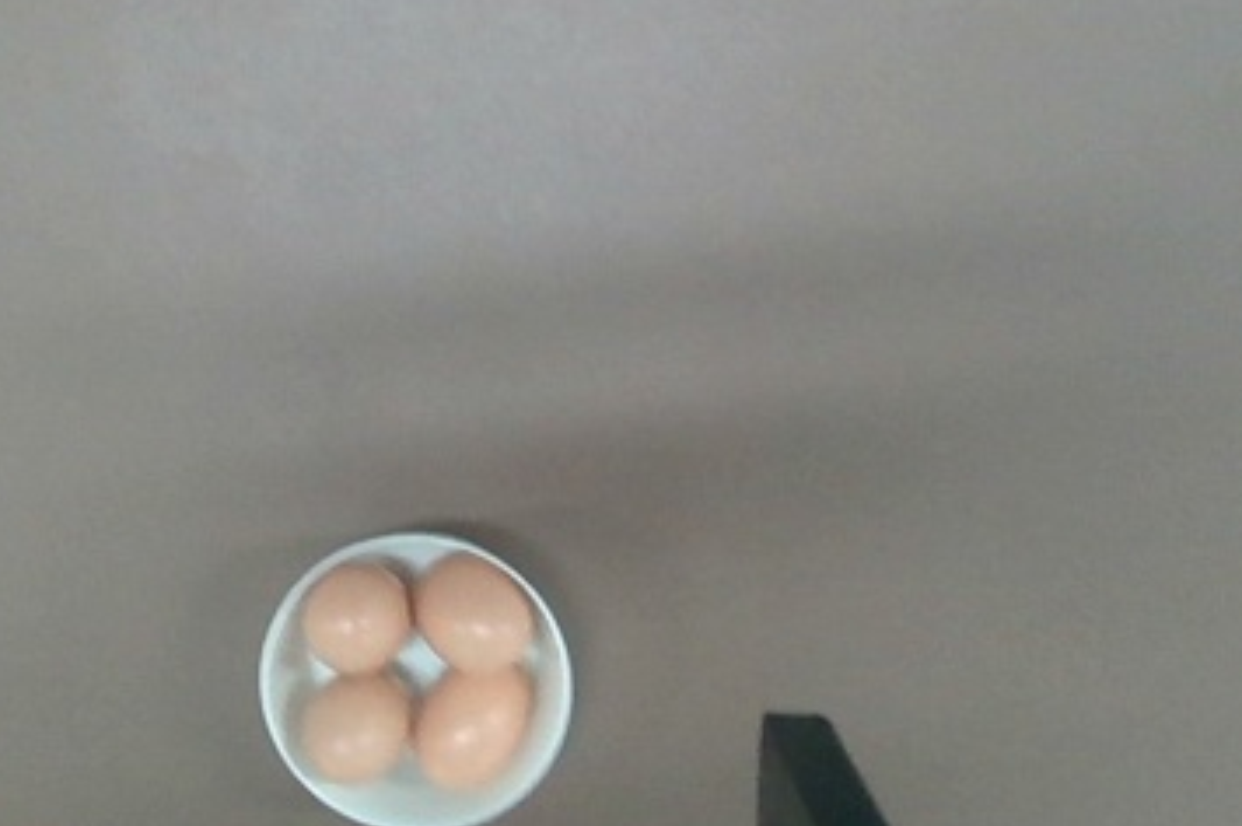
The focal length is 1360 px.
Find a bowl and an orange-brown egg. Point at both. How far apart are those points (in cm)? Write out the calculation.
Bowl: at (404, 806), depth ≈ 53.0 cm
Orange-brown egg: at (358, 624), depth ≈ 51.0 cm
Difference in the image plane ≈ 7.9 cm
Depth difference = 53.0 − 51.0 = 2.0 cm
Straight-line distance = √(difference in the image plane² + depth difference²) = √(7.9² + 2.0²) = 8.1 cm
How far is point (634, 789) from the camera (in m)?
0.566
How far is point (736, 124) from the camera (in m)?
0.542
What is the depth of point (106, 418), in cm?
56.0
